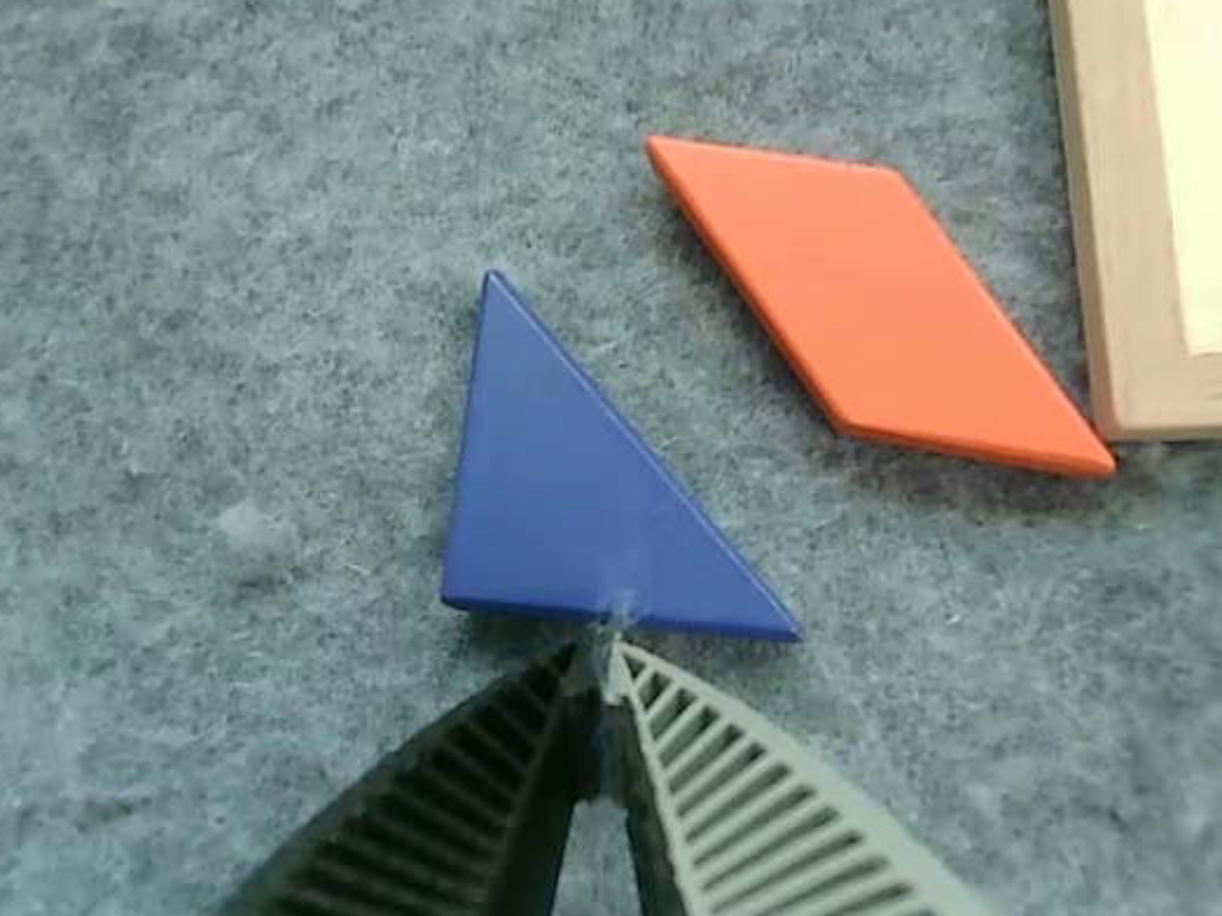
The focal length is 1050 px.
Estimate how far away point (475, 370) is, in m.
0.138
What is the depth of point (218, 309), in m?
0.154
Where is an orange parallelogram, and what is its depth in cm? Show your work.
Pixel: (872, 309)
Edges: (794, 371), (956, 248)
Apparent size = √((956 − 794)² + (371 − 248)²) = 203 px
True size ≈ 2.6 cm
Depth = focal length × true size / apparent size = 1050 × 2.6 / 203 = 13.4 cm
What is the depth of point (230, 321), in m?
0.154
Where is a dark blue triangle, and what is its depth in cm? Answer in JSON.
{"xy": [571, 512], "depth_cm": 13.3}
